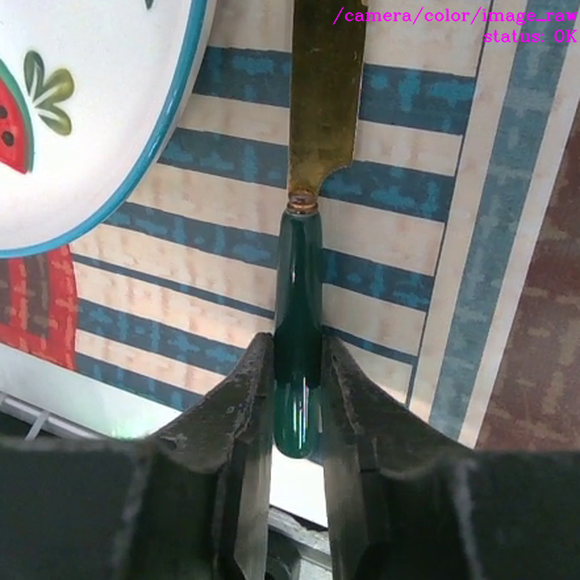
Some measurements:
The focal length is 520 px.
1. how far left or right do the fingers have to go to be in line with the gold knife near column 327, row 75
Right 0.006m
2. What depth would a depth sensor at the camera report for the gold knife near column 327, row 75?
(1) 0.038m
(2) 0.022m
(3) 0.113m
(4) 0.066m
3
